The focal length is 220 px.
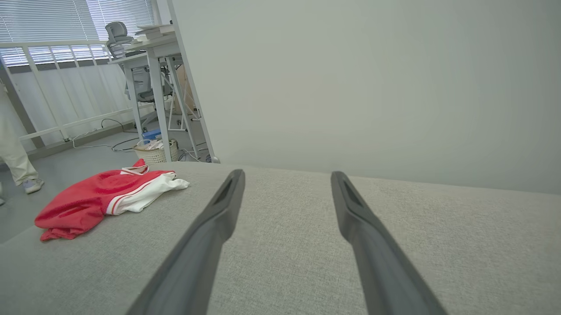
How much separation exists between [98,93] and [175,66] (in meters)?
1.931

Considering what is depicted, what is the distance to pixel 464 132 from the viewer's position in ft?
1.565

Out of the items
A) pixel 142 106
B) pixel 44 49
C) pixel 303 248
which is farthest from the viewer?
pixel 142 106

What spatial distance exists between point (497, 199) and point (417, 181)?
0.246 metres

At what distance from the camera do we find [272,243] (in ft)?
0.947

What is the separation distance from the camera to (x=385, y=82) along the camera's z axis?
51.1 centimetres

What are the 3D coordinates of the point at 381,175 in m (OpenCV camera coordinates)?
(0.292, 0.051, 0.614)

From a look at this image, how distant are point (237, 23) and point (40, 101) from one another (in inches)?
110.92

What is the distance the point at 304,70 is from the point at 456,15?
33.9 cm

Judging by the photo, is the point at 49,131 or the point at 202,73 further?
the point at 49,131

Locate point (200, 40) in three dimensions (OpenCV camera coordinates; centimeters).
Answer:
(-26.7, -39.6, 71.0)

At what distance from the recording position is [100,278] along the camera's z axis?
27.6 cm

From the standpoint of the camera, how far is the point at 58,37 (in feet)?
7.095

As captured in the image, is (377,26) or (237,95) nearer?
(377,26)

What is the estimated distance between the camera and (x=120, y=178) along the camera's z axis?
1.548ft

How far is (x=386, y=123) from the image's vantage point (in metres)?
0.551

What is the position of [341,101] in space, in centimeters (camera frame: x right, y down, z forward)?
(16.8, -15.3, 58.2)

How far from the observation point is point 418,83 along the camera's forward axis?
0.480m

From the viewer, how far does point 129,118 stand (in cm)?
292.5

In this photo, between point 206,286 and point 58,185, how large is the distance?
2128mm

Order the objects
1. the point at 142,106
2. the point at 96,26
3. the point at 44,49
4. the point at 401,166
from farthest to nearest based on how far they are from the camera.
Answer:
the point at 142,106
the point at 96,26
the point at 44,49
the point at 401,166

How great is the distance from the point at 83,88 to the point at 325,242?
131.40 inches

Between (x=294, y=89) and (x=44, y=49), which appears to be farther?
(x=44, y=49)
